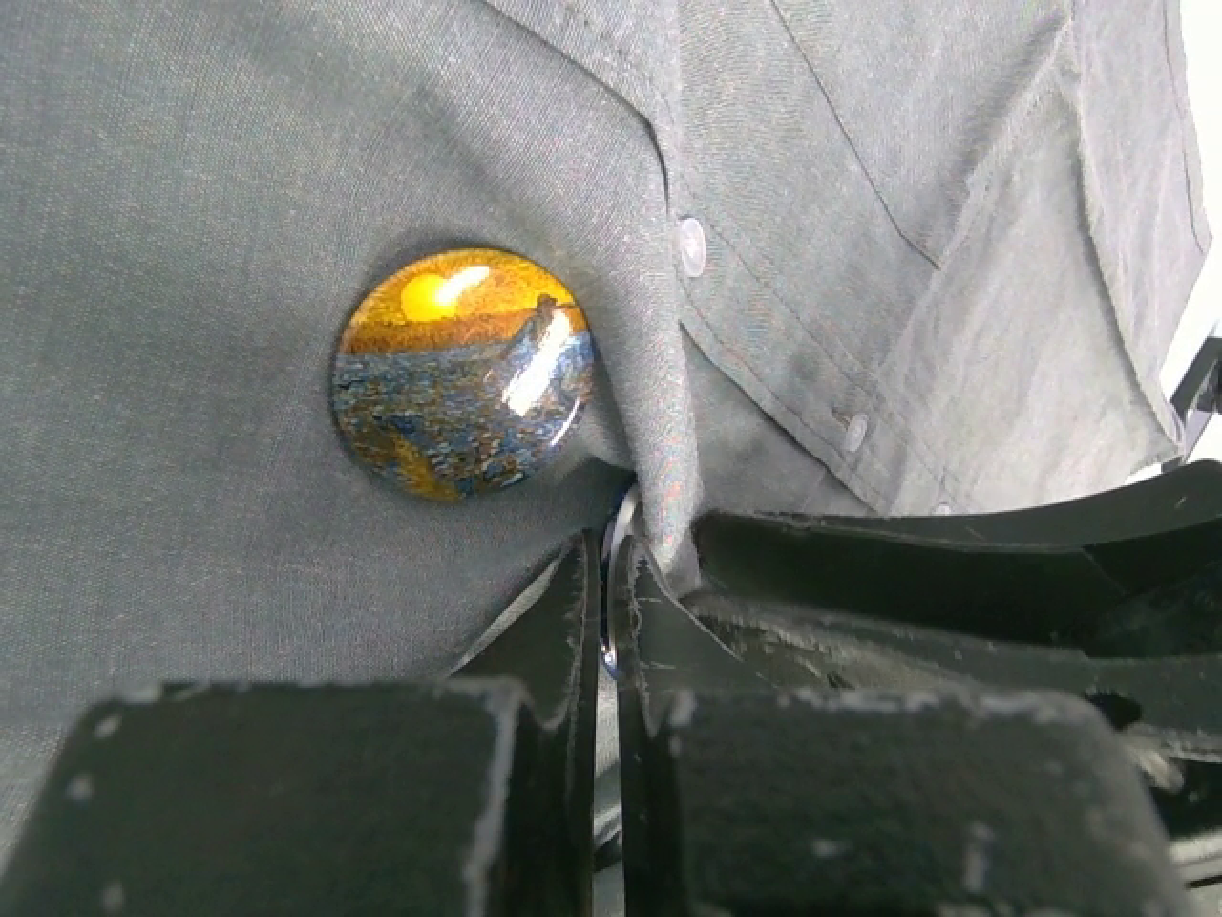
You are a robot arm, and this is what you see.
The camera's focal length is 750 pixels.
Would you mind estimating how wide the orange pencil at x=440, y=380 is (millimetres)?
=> Not found.
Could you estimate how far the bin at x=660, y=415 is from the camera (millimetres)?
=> Not in frame.
At which pixel can you see a brooch, and how far away, in millimetres?
=> x=464, y=373, 110 mm
